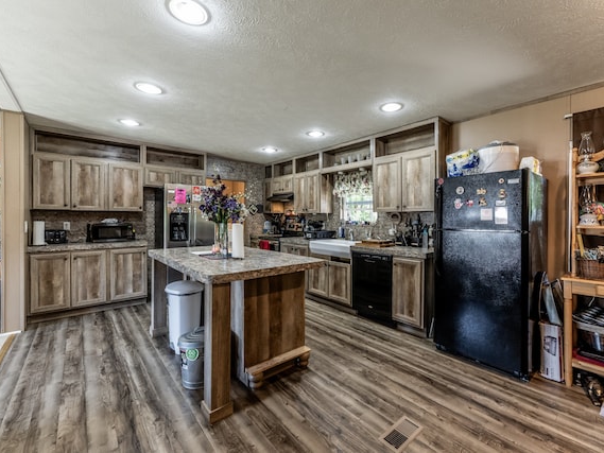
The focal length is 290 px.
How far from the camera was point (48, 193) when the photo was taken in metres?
4.06

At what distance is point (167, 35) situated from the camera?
1.94m

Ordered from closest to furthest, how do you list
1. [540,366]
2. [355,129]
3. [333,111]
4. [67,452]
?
[67,452]
[540,366]
[333,111]
[355,129]

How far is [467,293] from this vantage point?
8.36 ft

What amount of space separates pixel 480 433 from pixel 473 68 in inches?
101

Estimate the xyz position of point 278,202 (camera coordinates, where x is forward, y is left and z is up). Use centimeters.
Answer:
(600, 45, 50)

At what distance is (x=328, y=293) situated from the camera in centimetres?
421

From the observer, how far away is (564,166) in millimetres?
2613

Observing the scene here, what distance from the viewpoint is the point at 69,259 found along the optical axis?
3962 millimetres

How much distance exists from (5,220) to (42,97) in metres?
1.45

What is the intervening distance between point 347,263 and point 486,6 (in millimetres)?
2960

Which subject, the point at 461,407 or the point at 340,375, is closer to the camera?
the point at 461,407

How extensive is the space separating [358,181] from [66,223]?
4.36 metres

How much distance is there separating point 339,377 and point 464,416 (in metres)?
0.92

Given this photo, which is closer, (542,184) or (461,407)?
(461,407)

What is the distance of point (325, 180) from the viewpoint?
16.2ft

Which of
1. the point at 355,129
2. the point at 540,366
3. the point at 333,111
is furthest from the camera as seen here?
the point at 355,129

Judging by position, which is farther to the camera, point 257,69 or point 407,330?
point 407,330

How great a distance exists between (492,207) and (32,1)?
11.0 ft

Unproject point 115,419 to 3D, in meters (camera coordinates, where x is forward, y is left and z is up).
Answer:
(1.94, 1.19, -1.24)

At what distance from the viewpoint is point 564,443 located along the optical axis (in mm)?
1604

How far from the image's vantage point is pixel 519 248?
2227mm

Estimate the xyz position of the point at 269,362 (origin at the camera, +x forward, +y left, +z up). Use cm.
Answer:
(235, 25, -109)
